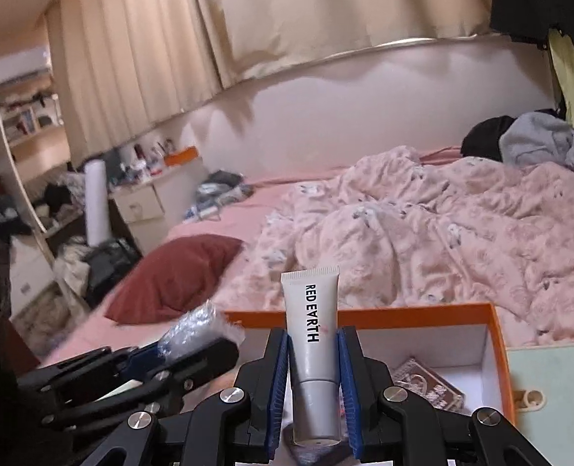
How far away does the spot at (259, 66) sit from the point where this was shot? Use centimetres.

Around 135.3 cm.

Work out how far the orange box seen at (498, 347) is from the camera's viewpoint. Use centimetres.

Around 13.4 cm.

What's the depth to the white tube seen at (314, 347)? Use centimetres.

Close to 10.7 cm.

